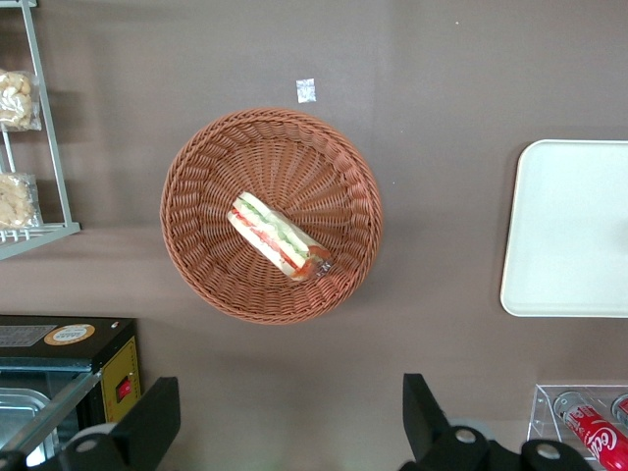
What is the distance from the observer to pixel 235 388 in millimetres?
628

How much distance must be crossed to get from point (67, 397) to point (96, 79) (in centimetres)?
41.4

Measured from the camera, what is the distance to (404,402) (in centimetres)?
14.1

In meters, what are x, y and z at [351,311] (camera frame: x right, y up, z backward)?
(0.054, -0.109, -0.592)

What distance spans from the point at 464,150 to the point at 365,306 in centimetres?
27.1

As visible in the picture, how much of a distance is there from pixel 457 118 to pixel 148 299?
0.534 meters

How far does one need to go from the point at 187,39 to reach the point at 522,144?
483 mm

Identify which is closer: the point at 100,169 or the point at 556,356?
the point at 100,169

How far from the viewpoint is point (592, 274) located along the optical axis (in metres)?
0.571

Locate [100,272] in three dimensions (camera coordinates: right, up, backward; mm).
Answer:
(-335, -48, -586)

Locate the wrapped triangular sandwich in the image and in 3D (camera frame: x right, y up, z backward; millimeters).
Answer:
[276,236], at (-51, 5, -475)

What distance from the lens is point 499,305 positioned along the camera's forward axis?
0.587m

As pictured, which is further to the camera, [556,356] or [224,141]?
[556,356]

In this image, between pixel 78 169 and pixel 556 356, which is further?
pixel 556 356

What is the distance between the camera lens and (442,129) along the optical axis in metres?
0.530

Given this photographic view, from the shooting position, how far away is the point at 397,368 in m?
0.613

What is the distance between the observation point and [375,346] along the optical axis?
605mm

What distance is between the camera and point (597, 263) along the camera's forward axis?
0.567 metres

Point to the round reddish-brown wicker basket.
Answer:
(195, 250)
